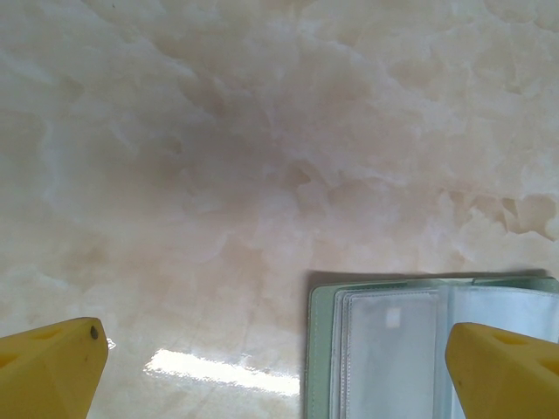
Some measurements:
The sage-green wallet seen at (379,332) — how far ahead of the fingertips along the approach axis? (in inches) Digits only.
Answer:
3.1
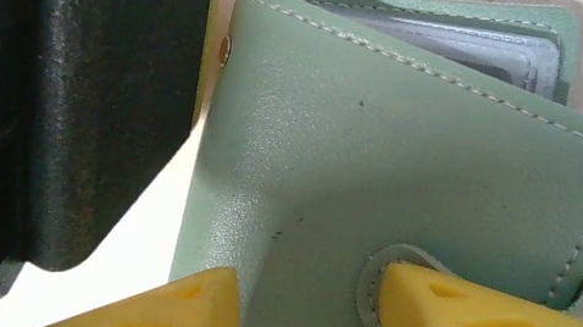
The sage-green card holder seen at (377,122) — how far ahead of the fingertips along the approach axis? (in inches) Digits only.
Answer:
0.4
